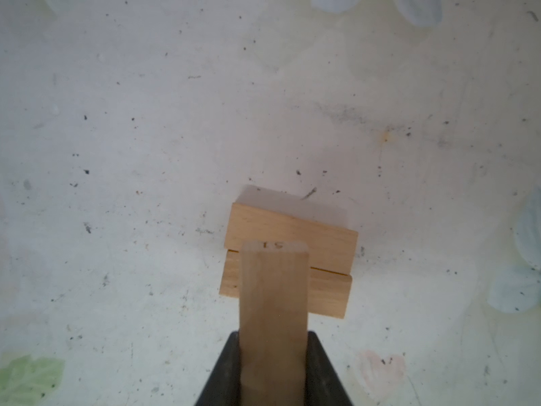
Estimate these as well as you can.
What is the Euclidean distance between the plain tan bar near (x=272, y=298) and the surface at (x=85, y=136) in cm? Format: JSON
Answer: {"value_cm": 13.9}
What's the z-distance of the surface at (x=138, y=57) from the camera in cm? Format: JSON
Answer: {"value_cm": 13.7}
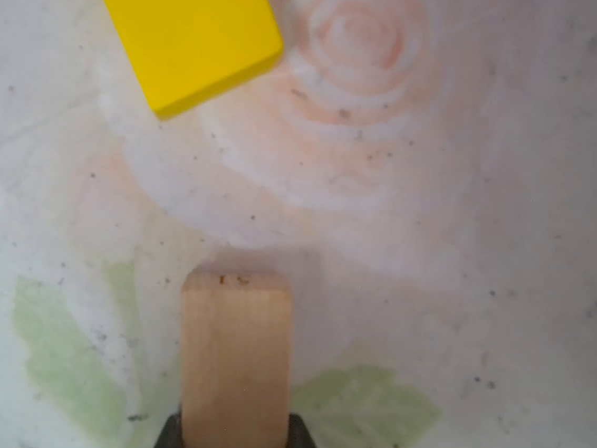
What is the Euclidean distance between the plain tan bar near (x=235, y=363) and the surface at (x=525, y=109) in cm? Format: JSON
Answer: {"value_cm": 9.5}
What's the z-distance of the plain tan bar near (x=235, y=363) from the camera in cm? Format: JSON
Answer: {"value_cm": 7.7}
